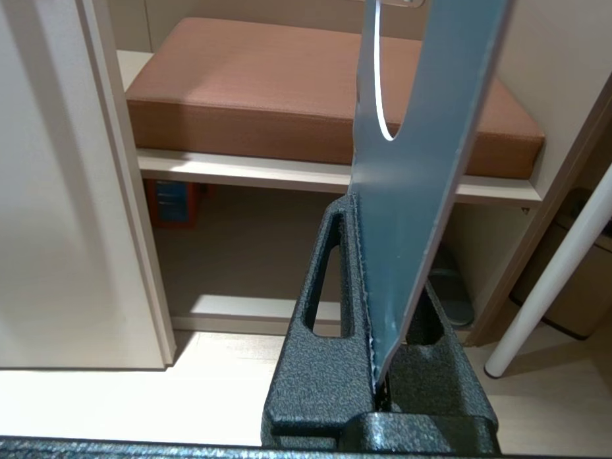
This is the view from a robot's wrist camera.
Operator: Is it the beige bin at (593, 279) or the spot at (145, 238) that's farther from the camera?
Robot: I'd go with the beige bin at (593, 279).
Operator: Is it the spot at (551, 100) or the spot at (331, 51) that's farther from the camera?
Robot: I'd go with the spot at (331, 51).
Operator: Is it the spot at (92, 348) or the spot at (593, 375) that's farther from the camera?
Robot: I'd go with the spot at (593, 375).
Operator: What depth would a depth sensor at the camera report for the spot at (479, 246)? Answer in cm.
Robot: That's 92.3cm.
Operator: Tell me the distance between the beige bin at (593, 279) and the spot at (479, 246). Answer in cm.
Robot: Approximately 26.9cm.
Operator: What's the distance between the spot at (551, 100) and the spot at (331, 51)? Answer in cm.
Robot: It's about 43.7cm.
Operator: How far does the spot at (568, 345) lie from the point of view of this shot? Answer in cm.
Robot: Roughly 100.6cm.
Operator: How far off is the spot at (92, 348) from the spot at (145, 238)? Answer in cm.
Robot: It comes to 30.6cm.
